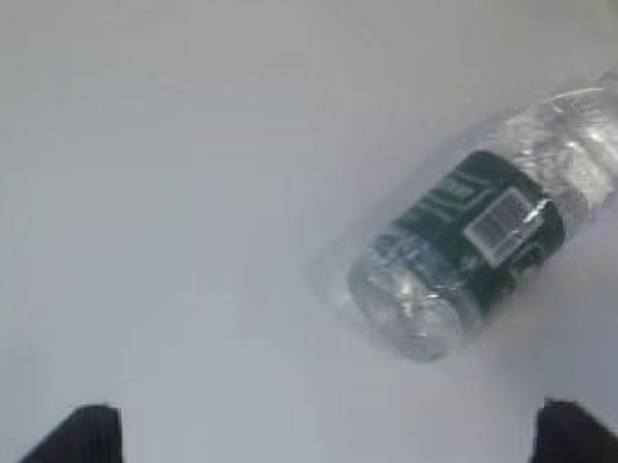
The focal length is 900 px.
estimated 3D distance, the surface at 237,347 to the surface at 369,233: 3.4 inches
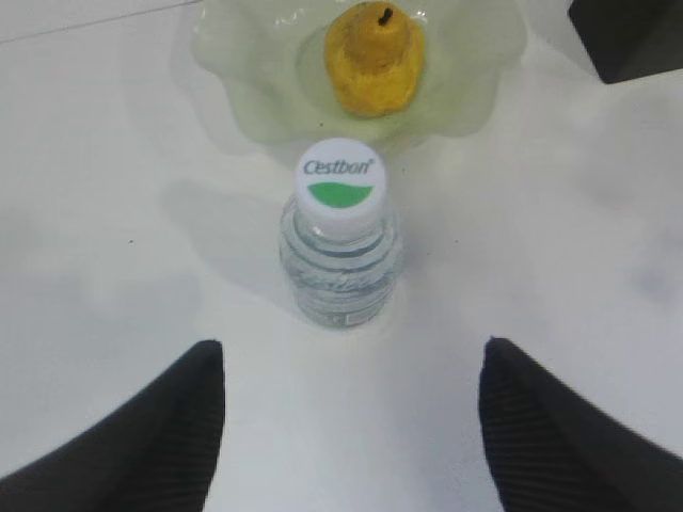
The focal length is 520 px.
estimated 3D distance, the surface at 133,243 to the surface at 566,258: 11.4 inches
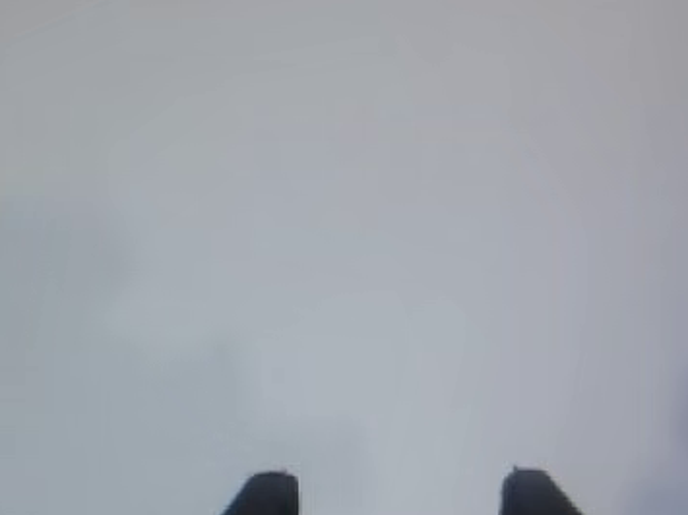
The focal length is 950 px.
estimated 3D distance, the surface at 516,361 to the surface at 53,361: 6.4 inches
